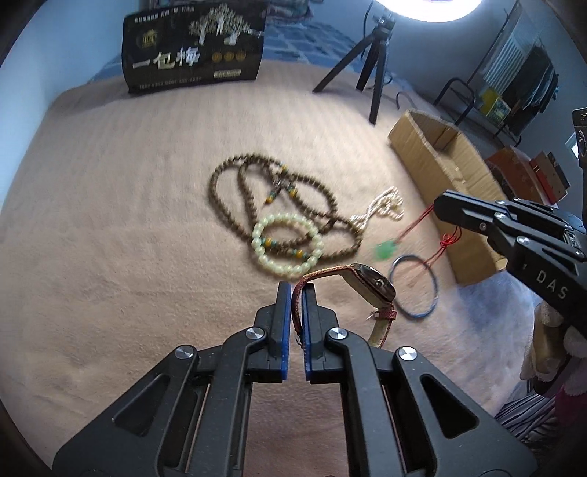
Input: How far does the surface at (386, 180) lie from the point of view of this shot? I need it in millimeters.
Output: The surface at (386, 180) sits about 272 millimeters away.
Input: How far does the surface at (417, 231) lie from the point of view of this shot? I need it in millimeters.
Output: The surface at (417, 231) sits about 242 millimeters away.
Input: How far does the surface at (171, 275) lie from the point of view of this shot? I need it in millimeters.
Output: The surface at (171, 275) sits about 161 millimeters away.
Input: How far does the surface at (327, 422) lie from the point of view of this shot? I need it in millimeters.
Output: The surface at (327, 422) sits about 131 millimeters away.
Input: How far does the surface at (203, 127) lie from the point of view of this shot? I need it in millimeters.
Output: The surface at (203, 127) sits about 247 millimeters away.
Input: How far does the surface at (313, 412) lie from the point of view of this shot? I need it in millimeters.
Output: The surface at (313, 412) sits about 135 millimeters away.
